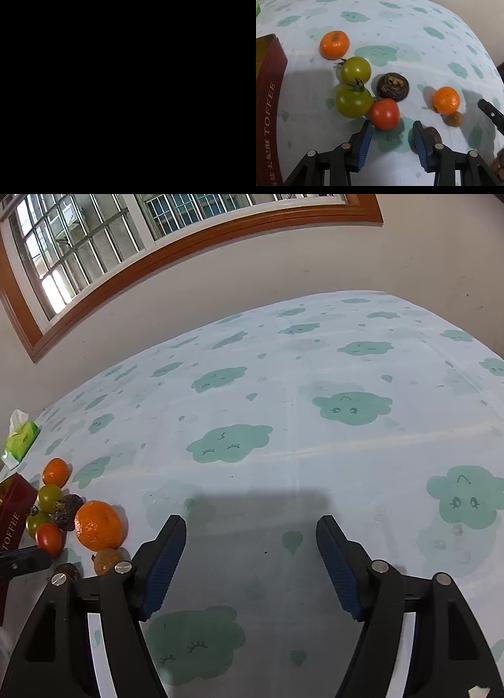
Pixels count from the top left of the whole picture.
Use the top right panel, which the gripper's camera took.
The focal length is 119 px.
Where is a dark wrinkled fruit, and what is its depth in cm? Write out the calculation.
Position in the image: (393, 87)
Endpoints: (377, 81), (408, 91)
Span in the image = sqrt((408 - 377)^2 + (91 - 81)^2) = 33 px
True span ≈ 3.8 cm
Distance = focal length * true span / span in the image = 119 * 3.8 / 33 = 13.7 cm
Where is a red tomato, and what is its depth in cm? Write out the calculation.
Position in the image: (384, 114)
Endpoints: (384, 98), (384, 130)
Span in the image = 130 - 98 = 32 px
True span ≈ 3.3 cm
Distance = focal length * true span / span in the image = 119 * 3.3 / 32 = 12.3 cm
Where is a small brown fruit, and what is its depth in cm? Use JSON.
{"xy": [455, 119], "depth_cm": 14.7}
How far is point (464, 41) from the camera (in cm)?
34.3
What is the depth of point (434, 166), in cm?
6.4
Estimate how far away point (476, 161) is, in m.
0.05
